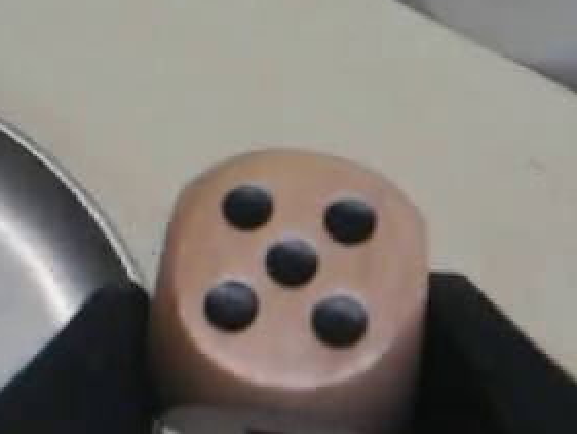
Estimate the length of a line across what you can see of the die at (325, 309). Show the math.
Real size ≈ 2.8 cm
Edges: (156, 284), (424, 325)
Size in pixels = √((424 - 156)² + (325 - 284)²) = 271 px
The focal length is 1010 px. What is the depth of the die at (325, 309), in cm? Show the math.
Distance from the camera = focal length × real size / size in pixels = 1010 × 2.8 / 271 = 10.4 cm
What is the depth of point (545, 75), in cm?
43.4
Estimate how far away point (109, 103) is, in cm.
37.3
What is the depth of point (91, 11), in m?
0.392
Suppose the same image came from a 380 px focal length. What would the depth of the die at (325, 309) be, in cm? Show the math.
Distance from the camera = focal length × real size / size in pixels = 380 × 2.8 / 271 = 3.9 cm
